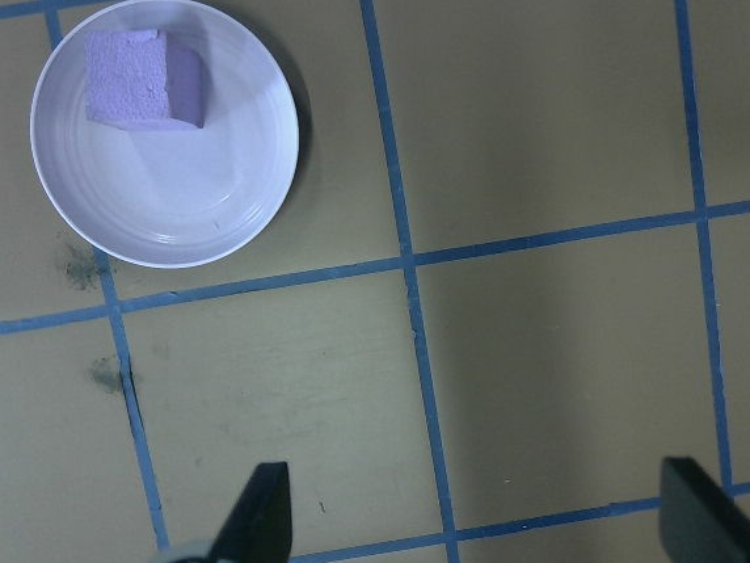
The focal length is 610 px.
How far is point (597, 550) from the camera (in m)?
0.518
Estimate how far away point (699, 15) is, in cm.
47.2
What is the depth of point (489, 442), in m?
0.506
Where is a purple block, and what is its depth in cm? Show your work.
Position in the image: (144, 76)
Edge pixels: (87, 80), (199, 80)
Span in the image = 199 - 87 = 112 px
True span ≈ 7.6 cm
Distance from the camera = focal length * true span / span in the image = 610 * 7.6 / 112 = 41.4 cm
